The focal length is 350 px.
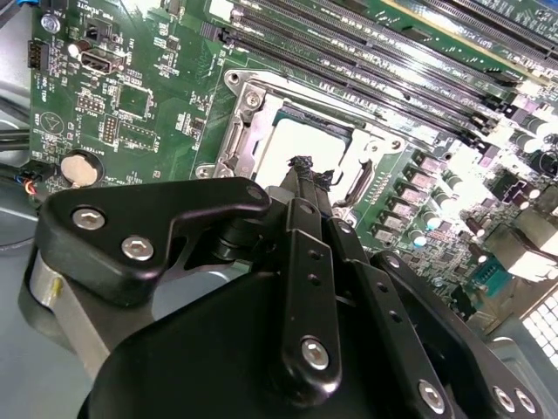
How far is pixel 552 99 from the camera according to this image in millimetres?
178

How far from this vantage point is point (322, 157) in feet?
0.61

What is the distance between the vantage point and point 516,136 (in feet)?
0.62

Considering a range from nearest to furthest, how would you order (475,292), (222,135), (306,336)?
(306,336) → (222,135) → (475,292)

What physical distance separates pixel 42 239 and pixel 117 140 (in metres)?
0.14

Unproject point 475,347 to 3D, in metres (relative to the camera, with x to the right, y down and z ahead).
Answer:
(0.052, 0.037, 0.090)

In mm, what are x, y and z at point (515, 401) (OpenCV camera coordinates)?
(54, 44, 78)

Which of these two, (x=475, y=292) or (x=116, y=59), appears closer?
(x=116, y=59)

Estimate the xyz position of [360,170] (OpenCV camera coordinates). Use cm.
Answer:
(4.6, -2.1, 19.4)

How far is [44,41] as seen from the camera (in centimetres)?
16.4

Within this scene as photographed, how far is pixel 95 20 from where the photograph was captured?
160mm

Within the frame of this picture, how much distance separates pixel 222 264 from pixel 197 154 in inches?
4.05

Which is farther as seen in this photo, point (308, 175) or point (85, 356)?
point (308, 175)

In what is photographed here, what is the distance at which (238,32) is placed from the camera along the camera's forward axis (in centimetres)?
15.8

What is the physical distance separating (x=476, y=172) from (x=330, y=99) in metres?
0.10

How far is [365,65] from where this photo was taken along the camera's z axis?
0.549ft

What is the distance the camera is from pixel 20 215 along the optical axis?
8.15 inches

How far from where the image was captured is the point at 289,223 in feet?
0.35

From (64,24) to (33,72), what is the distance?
3.1 centimetres

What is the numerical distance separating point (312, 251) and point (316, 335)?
30 millimetres

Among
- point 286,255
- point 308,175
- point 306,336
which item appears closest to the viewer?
point 306,336

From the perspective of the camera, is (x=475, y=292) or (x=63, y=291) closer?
(x=63, y=291)

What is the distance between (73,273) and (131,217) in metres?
0.02
